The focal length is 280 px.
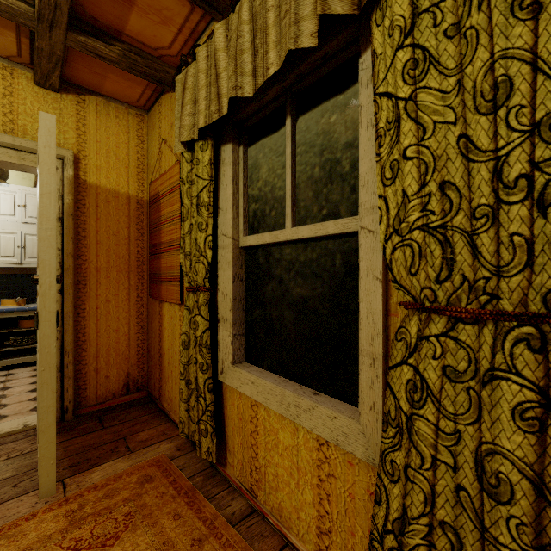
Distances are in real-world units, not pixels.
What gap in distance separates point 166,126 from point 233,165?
4.12ft

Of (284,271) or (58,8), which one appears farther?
(58,8)

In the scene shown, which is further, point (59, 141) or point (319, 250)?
point (59, 141)

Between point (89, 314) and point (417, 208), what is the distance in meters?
2.78

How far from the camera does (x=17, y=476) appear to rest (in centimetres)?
170

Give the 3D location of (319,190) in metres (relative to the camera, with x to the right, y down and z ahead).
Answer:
(0.20, -0.39, 1.25)

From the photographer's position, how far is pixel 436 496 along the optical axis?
701 mm

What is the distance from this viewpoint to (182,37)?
195 cm

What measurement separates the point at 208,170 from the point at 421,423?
1578 millimetres

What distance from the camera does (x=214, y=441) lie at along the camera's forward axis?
161 centimetres

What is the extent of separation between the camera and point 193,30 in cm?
190

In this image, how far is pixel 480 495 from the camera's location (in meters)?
0.64

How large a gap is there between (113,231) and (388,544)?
289 centimetres

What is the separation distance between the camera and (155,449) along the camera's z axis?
1960 mm

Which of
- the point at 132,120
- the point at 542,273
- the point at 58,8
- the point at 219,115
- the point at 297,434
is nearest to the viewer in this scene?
the point at 542,273

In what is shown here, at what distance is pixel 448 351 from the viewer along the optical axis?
70 centimetres

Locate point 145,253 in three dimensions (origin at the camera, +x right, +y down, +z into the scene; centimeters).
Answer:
(-134, -22, 282)

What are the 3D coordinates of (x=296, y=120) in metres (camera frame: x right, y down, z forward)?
(0.10, -0.77, 1.37)

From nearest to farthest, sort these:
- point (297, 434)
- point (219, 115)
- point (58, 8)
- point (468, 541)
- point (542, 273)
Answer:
point (542, 273) < point (468, 541) < point (297, 434) < point (219, 115) < point (58, 8)

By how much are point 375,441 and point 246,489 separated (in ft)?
3.28

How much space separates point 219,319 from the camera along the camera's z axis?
1.69 metres

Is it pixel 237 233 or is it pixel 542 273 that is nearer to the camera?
pixel 542 273

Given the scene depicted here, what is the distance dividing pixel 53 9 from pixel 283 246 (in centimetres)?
196
